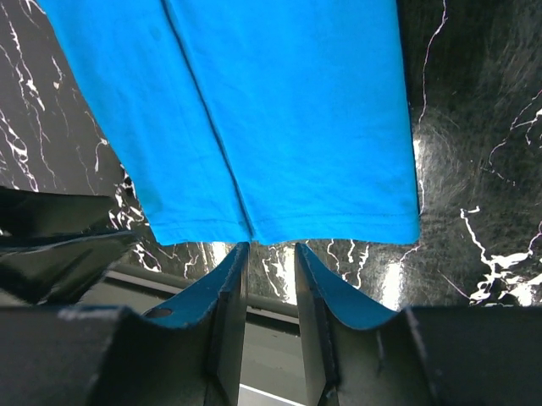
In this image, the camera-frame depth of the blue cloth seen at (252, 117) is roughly 221 mm.
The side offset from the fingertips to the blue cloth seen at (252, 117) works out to 12 mm to the left.
